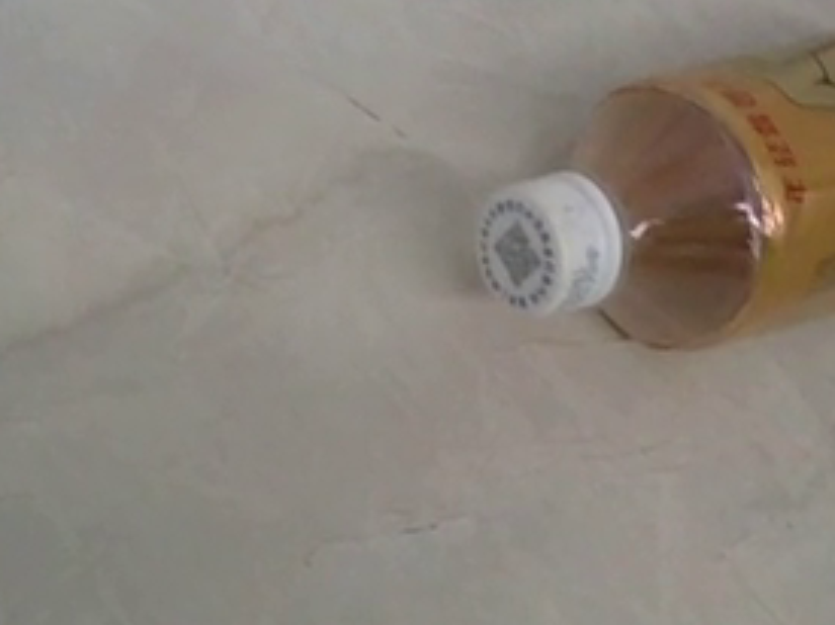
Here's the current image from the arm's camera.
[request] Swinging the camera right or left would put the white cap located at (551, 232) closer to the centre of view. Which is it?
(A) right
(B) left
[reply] (A)
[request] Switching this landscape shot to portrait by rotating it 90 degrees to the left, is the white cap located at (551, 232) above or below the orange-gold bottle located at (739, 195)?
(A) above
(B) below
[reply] (B)
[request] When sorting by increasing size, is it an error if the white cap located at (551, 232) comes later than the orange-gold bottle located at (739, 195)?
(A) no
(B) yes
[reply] (B)
